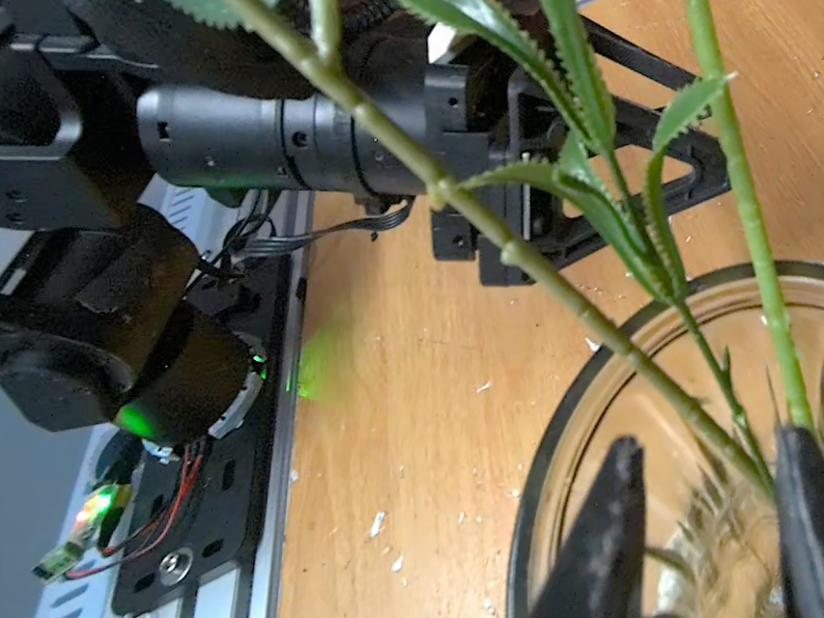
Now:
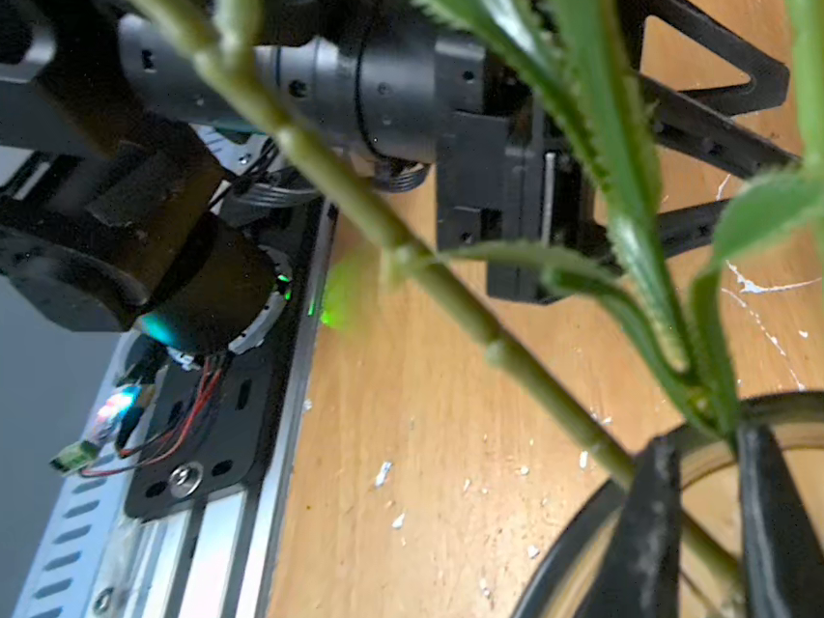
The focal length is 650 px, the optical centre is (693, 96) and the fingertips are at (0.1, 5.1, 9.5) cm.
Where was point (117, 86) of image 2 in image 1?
[135, 157]
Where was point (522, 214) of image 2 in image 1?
[505, 212]
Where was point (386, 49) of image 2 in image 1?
[376, 97]
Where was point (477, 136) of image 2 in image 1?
[463, 150]
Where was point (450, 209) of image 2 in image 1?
[443, 217]
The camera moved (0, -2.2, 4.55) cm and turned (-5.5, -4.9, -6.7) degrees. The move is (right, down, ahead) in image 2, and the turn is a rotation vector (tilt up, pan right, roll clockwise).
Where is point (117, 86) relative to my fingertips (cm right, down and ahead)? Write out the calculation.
Same point in image 1: (135, 157)
Lens distortion: small
With the camera's turn undone = (135, 157) rotated by (5.5, 4.9, 6.7) degrees = (225, 35)
Shift in x = 225 − 117 = 108 px
Pixels from centre = 225 − 693 = -468 px
Depth = (focal length × move right − pixels from centre × move ahead) ÷ shift = (650 × 0 − (-468) × 4.55) ÷ 108 = (0 − (-2129.4)) ÷ 108 = 2129.4 ÷ 108 = 19.7 cm
Right of the camera = (x − centre x) × depth ÷ focal length = (117 − 693) × 19.7 ÷ 650 = -17.5 cm
Down from the camera = (y − centre y) × depth ÷ focal length = (86 − 96) × 19.7 ÷ 650 = -0.3 cm
Offset = (right, down, depth) − fingertips = (-17.5, -0.3, 19.7) − (0.1, 5.1, 9.5) = (-17.6, -5.4, 10.2) cm
Between the fingers? no
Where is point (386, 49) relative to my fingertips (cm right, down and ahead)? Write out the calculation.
Same point in image 1: (376, 97)
Lens distortion: small
With the camera's turn undone = (376, 97) rotated by (5.5, 4.9, 6.7) degrees = (446, 3)
Shift in x = 446 − 386 = 60 px
Pixels from centre = 446 − 693 = -247 px
Depth = (focal length × move right − pixels from centre × move ahead) ÷ shift = (650 × 0 − (-247) × 4.55) ÷ 60 = (0 − (-1123.85)) ÷ 60 = 1123.85 ÷ 60 = 18.7 cm
Right of the camera = (x − centre x) × depth ÷ focal length = (386 − 693) × 18.7 ÷ 650 = -8.8 cm
Down from the camera = (y − centre y) × depth ÷ focal length = (49 − 96) × 18.7 ÷ 650 = -1.4 cm
Offset = (right, down, depth) − fingertips = (-8.8, -1.4, 18.7) − (0.1, 5.1, 9.5) = (-8.9, -6.5, 9.2) cm
Between the fingers? no
